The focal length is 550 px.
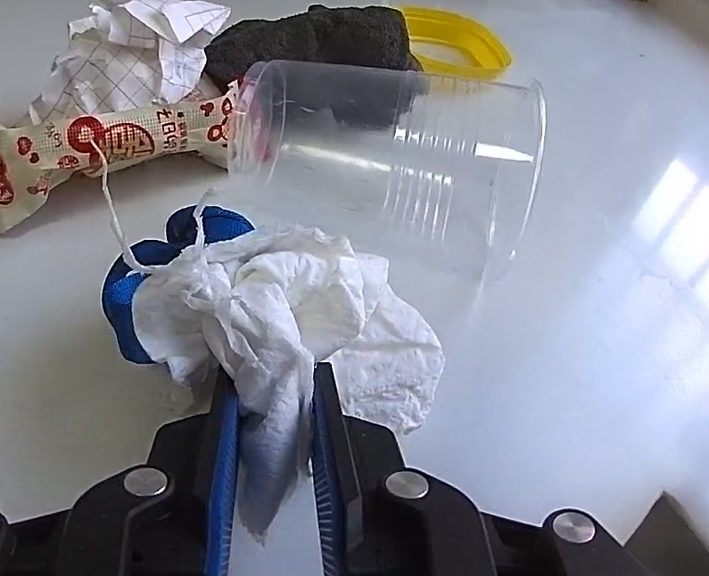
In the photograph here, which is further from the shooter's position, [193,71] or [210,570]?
[193,71]

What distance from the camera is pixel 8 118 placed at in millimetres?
200

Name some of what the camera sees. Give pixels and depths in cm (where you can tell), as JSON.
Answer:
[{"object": "crumpled white tissue", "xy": [276, 305], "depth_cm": 10.6}, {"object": "dark cloth", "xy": [320, 42], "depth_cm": 19.9}, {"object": "yellow lid", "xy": [454, 37], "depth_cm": 31.2}, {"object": "clear plastic cup", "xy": [391, 171]}]

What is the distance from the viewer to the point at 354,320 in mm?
115

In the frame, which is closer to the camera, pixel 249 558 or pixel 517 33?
pixel 249 558

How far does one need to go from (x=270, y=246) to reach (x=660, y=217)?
226mm

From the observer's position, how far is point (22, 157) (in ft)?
0.46

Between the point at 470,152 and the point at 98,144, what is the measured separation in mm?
166

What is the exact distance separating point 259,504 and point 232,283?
4.6 centimetres

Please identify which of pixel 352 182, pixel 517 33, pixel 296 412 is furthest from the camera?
pixel 517 33

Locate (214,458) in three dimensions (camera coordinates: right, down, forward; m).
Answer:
(-0.021, 0.027, 0.079)

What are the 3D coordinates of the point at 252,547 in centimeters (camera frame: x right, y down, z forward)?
(-2.3, 6.6, 12.5)

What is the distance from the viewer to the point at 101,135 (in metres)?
0.15

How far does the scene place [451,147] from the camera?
246 millimetres

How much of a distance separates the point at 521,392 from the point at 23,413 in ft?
0.49

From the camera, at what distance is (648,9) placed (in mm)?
539

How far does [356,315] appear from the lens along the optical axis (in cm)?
11.5

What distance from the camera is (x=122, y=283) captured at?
0.11 m
